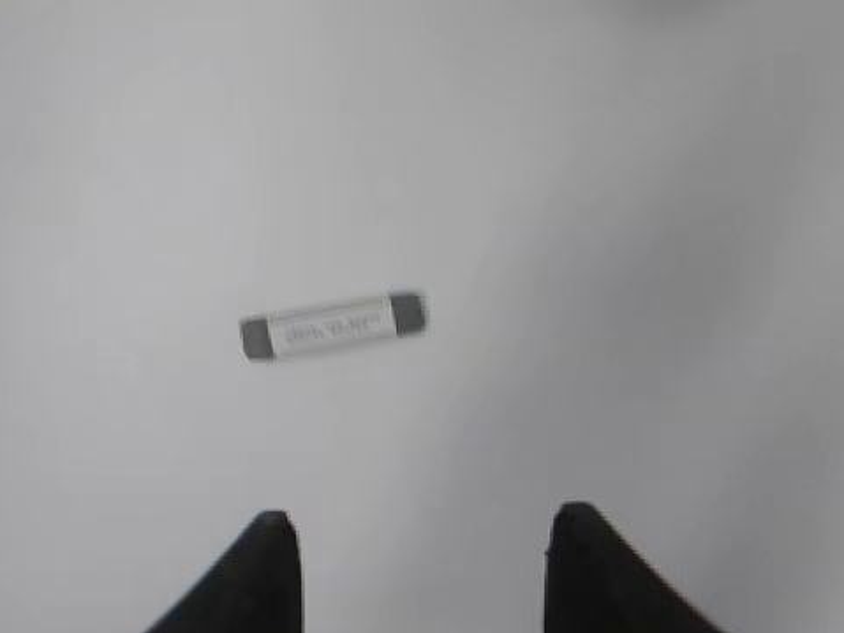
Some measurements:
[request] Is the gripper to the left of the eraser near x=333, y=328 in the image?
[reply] No.
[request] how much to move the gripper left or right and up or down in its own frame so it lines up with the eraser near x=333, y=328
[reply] 31 mm left / 33 mm down.
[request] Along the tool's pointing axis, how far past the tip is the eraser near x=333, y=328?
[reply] 187 mm.
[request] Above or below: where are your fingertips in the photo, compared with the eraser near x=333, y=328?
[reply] Below.
